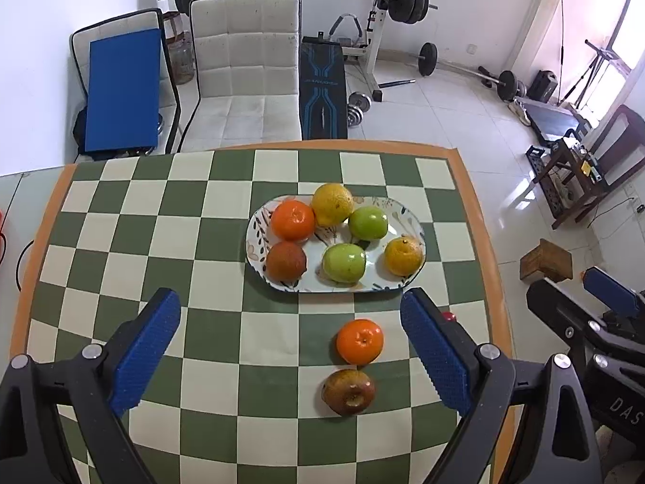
Relative to the camera, the oval patterned plate sits at a depth of 0.449 meters.
The yellow-orange citrus at (404, 256) appears at a camera distance of 0.379 meters.
The brown-red fruit has a width of 0.054 meters.
For the green-and-cream checkered table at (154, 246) versus the white chair, closer to the camera is the green-and-cream checkered table.
The breadth of the yellow citrus at (332, 204) is about 0.060 meters.
Given the brownish apple and the yellow citrus at (332, 204), the farther one from the lens is the yellow citrus.
